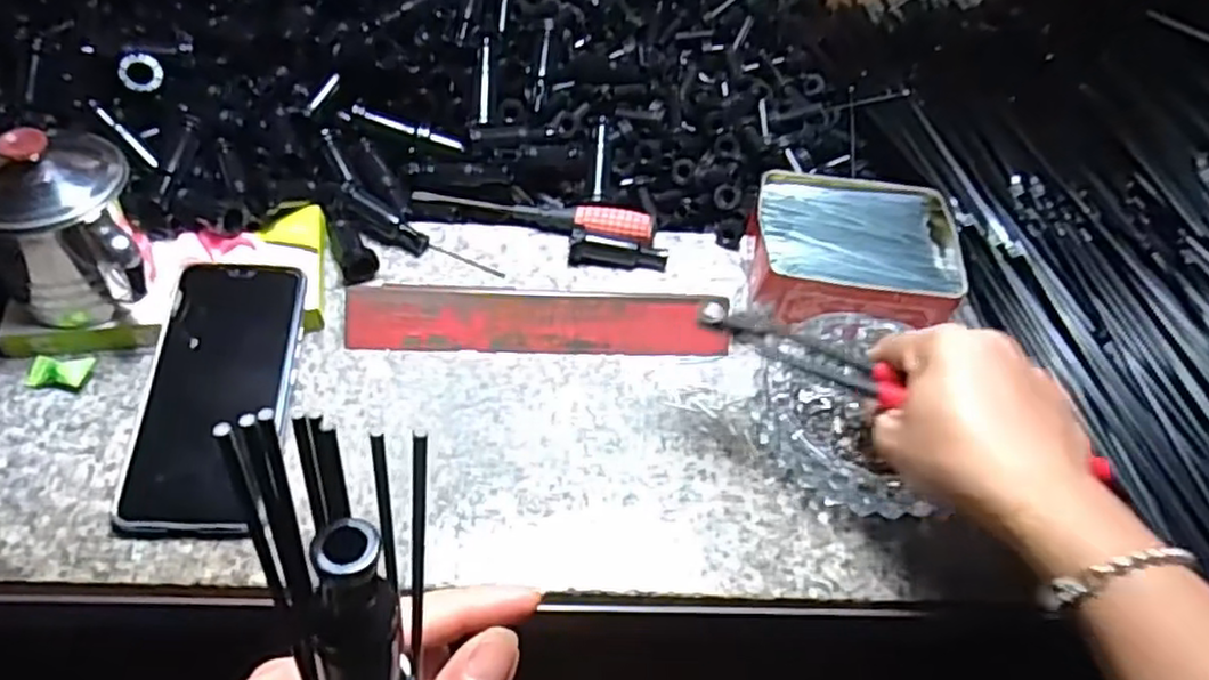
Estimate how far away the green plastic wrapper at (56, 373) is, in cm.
45.0
